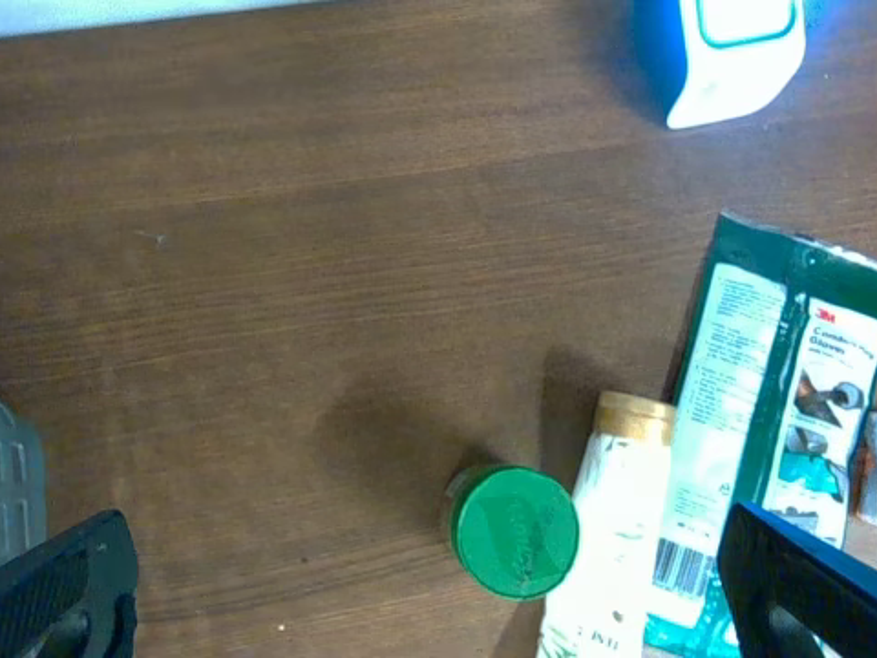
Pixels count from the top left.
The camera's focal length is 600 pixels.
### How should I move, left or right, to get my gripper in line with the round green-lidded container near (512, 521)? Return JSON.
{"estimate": "right"}

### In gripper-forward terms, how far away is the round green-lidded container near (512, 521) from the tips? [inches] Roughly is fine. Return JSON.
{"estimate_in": 6}

